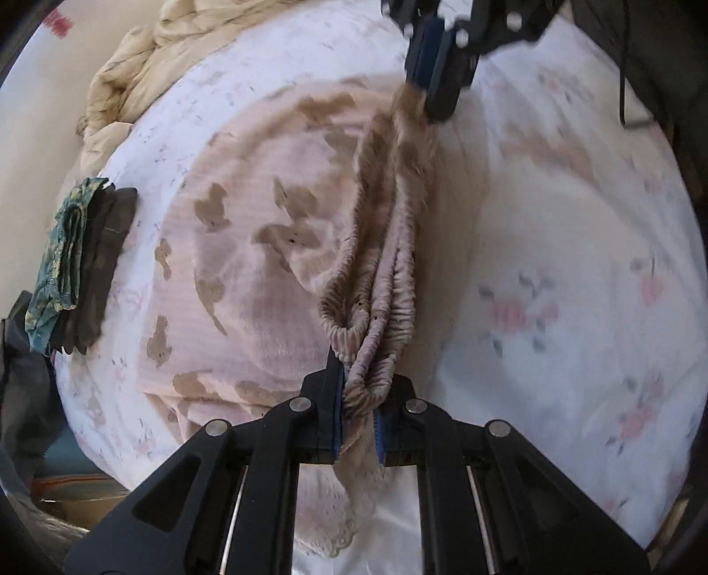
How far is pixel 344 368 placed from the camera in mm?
100

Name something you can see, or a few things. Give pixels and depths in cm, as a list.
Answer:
- bed (575,288): 12.2 cm

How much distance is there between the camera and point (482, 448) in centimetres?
6.2

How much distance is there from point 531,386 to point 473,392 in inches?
1.36

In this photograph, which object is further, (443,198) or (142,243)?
(142,243)

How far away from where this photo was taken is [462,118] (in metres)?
0.17

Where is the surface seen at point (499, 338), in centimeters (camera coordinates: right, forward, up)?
(7.8, 13.2, -2.8)

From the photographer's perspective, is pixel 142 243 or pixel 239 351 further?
pixel 142 243

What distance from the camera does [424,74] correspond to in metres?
0.11

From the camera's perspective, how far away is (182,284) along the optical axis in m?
0.22

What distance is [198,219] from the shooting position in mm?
216

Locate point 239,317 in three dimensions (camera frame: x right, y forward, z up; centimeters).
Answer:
(-8.1, 17.8, -2.1)

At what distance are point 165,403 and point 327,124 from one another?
0.29 metres

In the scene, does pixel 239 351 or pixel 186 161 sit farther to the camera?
pixel 186 161

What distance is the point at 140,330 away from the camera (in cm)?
23.3

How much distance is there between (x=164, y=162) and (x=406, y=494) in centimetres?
49.1

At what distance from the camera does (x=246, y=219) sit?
20.5 centimetres

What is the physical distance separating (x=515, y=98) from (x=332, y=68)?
210 mm
